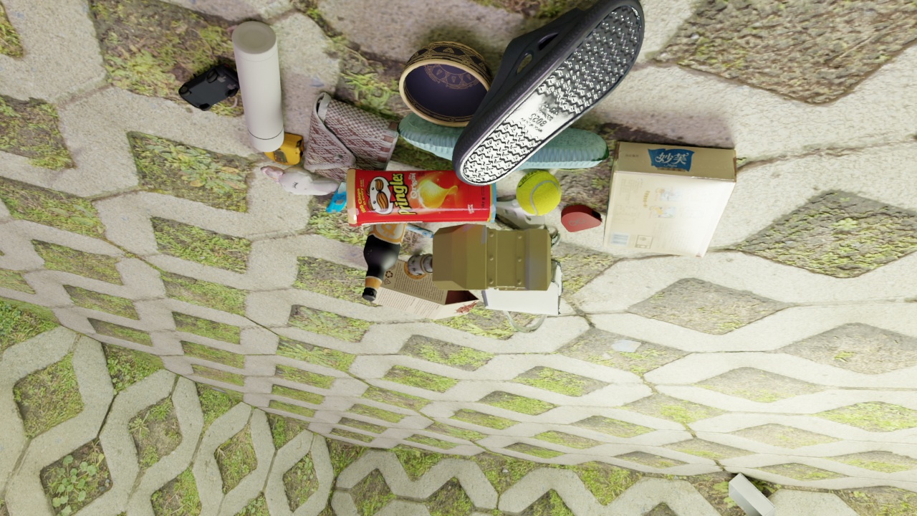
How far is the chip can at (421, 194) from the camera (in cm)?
97.2
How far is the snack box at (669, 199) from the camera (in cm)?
93.1
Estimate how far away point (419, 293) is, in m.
1.343
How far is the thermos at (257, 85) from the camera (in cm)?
89.3
